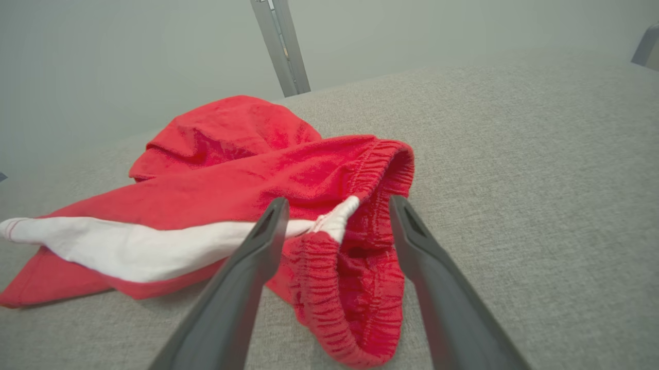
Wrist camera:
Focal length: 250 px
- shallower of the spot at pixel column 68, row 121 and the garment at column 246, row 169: garment at column 246, row 169
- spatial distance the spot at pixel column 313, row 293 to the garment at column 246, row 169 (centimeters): 8.8
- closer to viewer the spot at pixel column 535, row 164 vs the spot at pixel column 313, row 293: spot at pixel column 313, row 293
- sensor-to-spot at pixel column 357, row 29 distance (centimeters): 59.3
